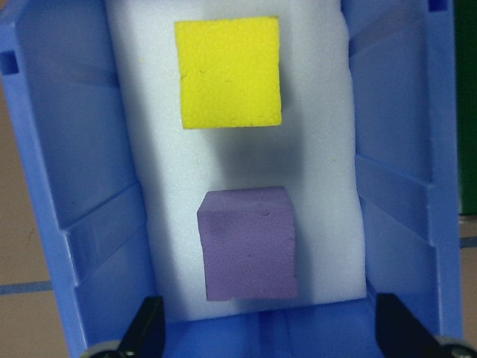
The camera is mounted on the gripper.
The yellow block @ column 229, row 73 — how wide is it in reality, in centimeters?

Somewhere near 5.6 centimeters.

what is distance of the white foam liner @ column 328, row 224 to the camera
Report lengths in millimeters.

The camera is 275 millimeters from the white foam liner @ column 328, row 224.

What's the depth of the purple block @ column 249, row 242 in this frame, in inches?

The purple block @ column 249, row 242 sits about 8.5 inches away.

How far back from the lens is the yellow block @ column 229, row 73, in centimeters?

That's 19.6 centimeters.

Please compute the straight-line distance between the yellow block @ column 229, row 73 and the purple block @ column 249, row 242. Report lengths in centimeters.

Approximately 10.2 centimeters.

